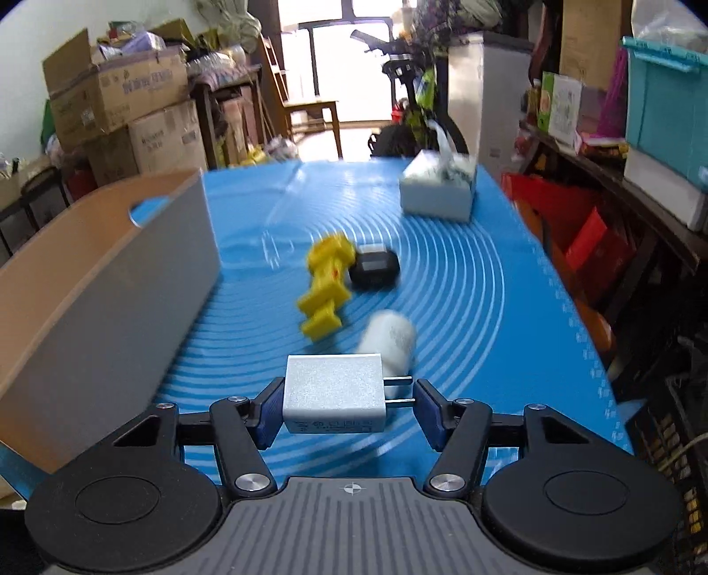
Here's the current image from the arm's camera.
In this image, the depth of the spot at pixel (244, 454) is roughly 6.8 centimetres.
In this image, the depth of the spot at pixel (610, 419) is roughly 18.0 centimetres.
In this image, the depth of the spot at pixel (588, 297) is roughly 70.7 centimetres.
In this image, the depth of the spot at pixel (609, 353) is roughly 56.0 centimetres.
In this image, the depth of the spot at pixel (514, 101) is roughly 105.5 centimetres.
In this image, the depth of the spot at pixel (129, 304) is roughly 17.8 centimetres.
